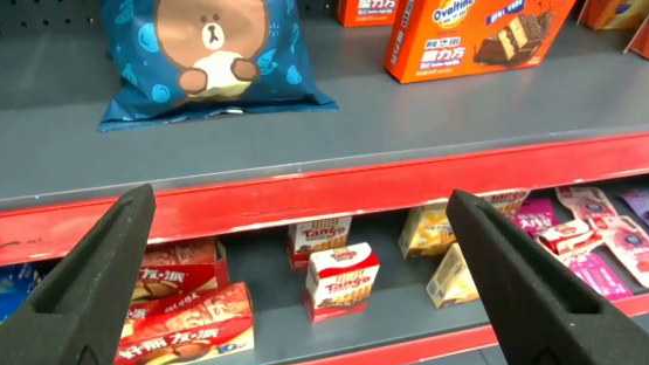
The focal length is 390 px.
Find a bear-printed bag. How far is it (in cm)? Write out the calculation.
Pixel: (209, 54)
Opposite edges: (117, 65), (310, 65)
Apparent size = 310 - 117 = 193 px
Actual size ≈ 16.8 cm
Distance = focal length × actual size / apparent size = 390 × 16.8 / 193 = 33.9 cm
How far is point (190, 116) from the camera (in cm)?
35.7
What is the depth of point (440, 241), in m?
0.73
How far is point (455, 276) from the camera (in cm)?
63.9
